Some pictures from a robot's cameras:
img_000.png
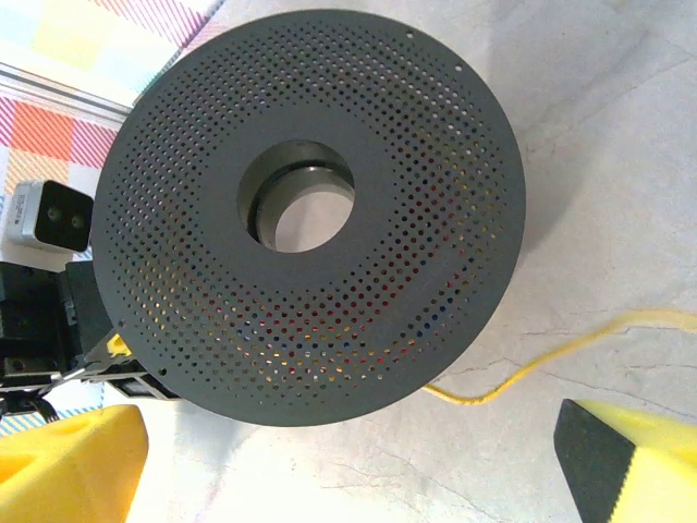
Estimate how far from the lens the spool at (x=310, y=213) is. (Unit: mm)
~366 millimeters
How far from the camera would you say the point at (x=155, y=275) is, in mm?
~187 millimeters
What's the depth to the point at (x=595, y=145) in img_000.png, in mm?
~210 millimeters
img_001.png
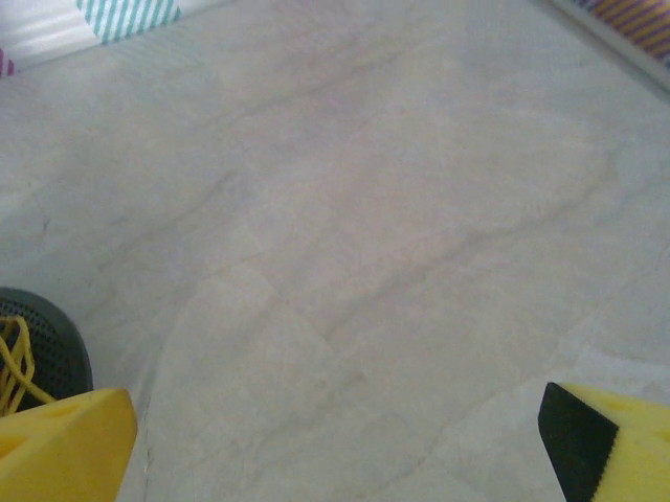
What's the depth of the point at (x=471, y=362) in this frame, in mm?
~161 millimeters
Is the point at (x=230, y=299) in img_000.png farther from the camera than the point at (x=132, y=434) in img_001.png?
Yes
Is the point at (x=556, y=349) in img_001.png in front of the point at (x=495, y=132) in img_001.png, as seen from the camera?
Yes
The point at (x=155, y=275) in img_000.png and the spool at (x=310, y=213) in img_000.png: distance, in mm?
~193 millimeters
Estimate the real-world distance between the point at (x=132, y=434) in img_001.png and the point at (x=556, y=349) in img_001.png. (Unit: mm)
~147 millimeters
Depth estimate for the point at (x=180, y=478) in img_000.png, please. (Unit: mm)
~479 millimeters
